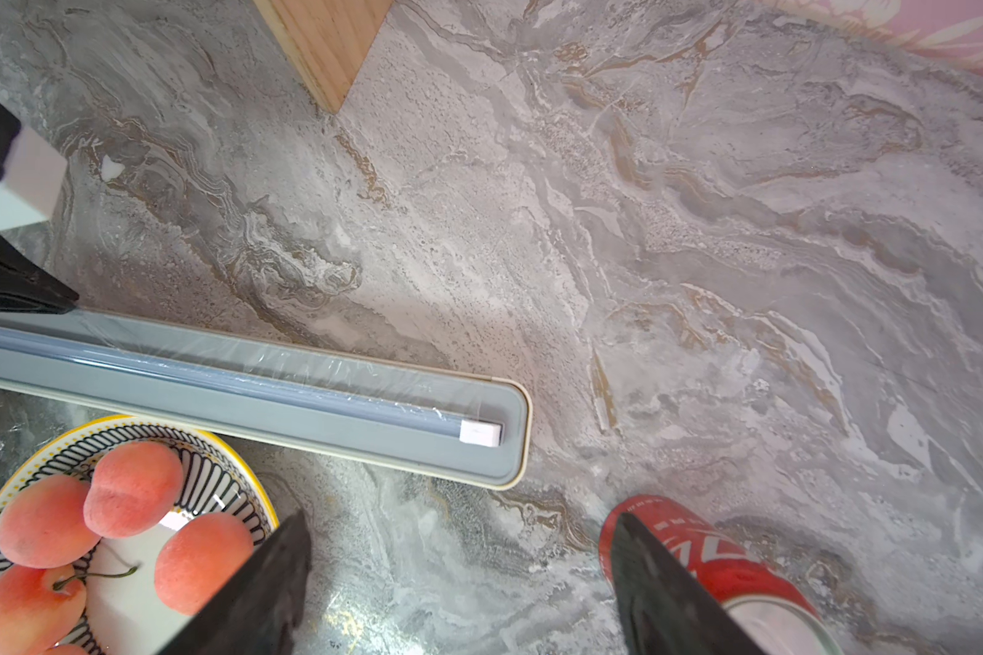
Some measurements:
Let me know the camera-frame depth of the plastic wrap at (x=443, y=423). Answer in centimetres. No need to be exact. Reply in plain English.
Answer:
I'd estimate 22 centimeters.
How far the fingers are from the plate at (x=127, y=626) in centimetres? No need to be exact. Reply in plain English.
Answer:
The plate at (x=127, y=626) is 31 centimeters away.
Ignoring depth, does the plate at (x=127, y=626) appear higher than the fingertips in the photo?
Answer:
No.
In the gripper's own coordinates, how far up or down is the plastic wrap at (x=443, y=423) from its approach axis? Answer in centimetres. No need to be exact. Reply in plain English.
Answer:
Move the gripper 6 centimeters down.
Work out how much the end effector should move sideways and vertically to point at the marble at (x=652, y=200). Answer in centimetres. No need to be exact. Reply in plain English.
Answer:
Translate 14 centimeters right and 2 centimeters up.
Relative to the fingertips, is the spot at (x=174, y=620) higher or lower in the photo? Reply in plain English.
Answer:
The spot at (x=174, y=620) is lower in the photo.
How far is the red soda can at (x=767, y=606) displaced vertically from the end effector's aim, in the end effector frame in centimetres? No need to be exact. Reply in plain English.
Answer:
Moving 7 centimeters down aligns it.
